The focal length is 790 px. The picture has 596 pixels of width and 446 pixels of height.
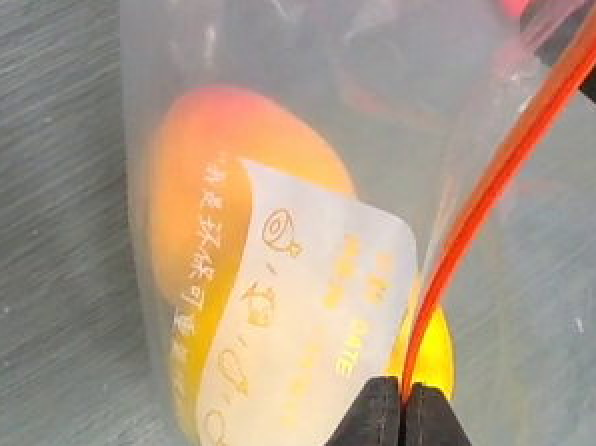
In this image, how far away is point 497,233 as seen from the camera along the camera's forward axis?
1.308 ft

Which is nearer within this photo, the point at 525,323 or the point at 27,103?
the point at 27,103

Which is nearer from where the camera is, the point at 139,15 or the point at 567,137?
the point at 139,15

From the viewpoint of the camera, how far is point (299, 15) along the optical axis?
0.363 meters

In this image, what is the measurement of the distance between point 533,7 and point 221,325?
274 millimetres

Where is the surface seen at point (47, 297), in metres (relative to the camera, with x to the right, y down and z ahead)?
(-0.100, 0.031, 0.332)

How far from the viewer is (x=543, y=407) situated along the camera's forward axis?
1.309ft

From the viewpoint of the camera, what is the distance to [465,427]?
384 millimetres

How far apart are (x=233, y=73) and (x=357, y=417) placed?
0.252 meters

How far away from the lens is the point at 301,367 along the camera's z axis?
0.661 ft

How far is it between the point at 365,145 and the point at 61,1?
13.8cm

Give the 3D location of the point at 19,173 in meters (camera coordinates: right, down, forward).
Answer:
(-0.110, -0.019, 0.334)

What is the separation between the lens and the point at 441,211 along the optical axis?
1.243 feet

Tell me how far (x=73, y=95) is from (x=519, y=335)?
0.240 metres

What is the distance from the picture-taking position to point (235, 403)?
0.208 metres

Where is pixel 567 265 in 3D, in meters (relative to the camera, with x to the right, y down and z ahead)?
(0.146, 0.022, 0.411)

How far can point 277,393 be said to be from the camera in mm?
203

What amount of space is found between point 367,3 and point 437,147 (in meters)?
0.074

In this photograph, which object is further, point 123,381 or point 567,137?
point 567,137

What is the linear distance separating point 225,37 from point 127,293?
117 mm

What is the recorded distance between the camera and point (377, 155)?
365mm
